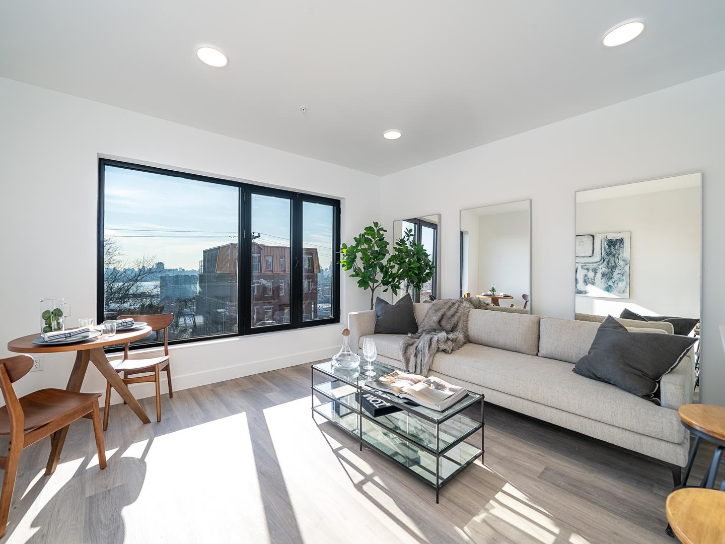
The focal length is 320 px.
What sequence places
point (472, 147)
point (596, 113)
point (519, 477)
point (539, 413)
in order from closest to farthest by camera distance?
point (519, 477) → point (539, 413) → point (596, 113) → point (472, 147)

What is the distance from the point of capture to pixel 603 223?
9.32 feet

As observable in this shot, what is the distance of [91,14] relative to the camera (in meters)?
1.76

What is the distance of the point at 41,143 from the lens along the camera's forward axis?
244 centimetres

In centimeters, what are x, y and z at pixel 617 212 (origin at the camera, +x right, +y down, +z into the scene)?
(216, -50, 278)

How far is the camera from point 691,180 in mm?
2458

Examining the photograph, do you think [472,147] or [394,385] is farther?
[472,147]

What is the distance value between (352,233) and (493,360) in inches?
104

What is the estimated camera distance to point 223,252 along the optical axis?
3.53 meters

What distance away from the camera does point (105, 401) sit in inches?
96.1

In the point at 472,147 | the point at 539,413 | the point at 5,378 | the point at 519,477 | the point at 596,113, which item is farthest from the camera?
the point at 472,147

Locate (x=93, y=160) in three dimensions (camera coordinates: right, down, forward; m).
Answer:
(-2.32, -0.95, 2.65)

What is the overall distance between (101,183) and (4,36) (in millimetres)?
1119

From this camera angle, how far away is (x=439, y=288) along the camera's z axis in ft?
13.6

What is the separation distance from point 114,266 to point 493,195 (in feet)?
12.8

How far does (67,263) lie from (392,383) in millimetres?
2795

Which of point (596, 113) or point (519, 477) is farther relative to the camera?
point (596, 113)

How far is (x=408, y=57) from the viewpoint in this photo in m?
2.14

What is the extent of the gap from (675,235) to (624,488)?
1.89 m

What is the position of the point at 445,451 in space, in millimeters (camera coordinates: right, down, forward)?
(444, 963, 1726)

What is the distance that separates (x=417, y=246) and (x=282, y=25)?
111 inches

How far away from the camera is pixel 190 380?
125 inches

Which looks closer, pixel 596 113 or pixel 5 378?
pixel 5 378
